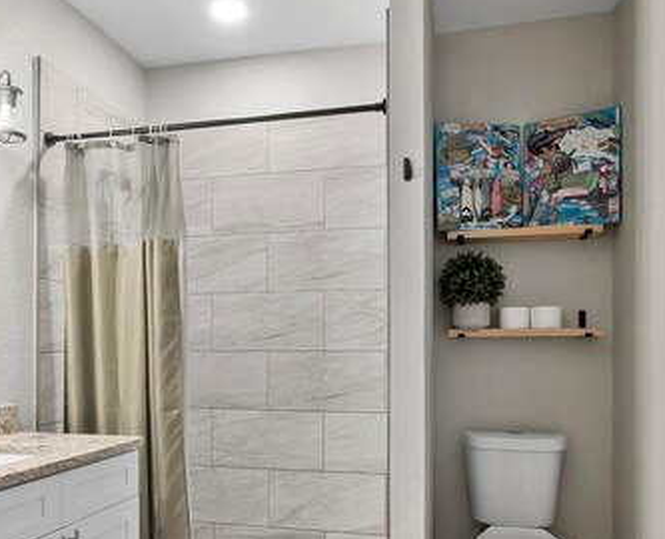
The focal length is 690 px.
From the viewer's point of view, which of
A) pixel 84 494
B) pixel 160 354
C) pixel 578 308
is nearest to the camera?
pixel 84 494

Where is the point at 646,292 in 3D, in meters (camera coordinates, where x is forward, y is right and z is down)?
(2.63, 1.11, 0.10)

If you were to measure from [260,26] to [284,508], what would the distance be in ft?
7.44

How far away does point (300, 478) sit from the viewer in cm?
328

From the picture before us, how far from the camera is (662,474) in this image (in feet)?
7.76

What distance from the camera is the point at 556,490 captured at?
290cm

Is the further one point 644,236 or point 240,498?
point 240,498

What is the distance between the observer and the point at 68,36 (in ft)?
9.96

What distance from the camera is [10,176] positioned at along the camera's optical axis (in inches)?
101

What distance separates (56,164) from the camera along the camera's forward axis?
111 inches

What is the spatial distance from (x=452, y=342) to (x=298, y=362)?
2.39 ft

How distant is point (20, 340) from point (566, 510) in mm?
2433

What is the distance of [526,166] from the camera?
10.5 feet

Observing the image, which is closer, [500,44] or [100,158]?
[100,158]

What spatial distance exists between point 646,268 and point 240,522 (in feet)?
6.93

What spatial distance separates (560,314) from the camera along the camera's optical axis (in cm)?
307

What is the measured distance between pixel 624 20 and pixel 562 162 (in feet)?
1.97

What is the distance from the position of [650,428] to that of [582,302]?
79 centimetres

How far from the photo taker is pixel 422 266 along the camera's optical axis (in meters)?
2.40

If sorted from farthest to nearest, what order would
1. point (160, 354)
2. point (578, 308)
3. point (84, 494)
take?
point (578, 308) > point (160, 354) > point (84, 494)

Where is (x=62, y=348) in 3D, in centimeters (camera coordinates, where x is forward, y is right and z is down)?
(272, -110, 32)

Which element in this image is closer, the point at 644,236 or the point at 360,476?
the point at 644,236

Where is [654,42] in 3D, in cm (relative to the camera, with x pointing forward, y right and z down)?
(264, 109, -76)
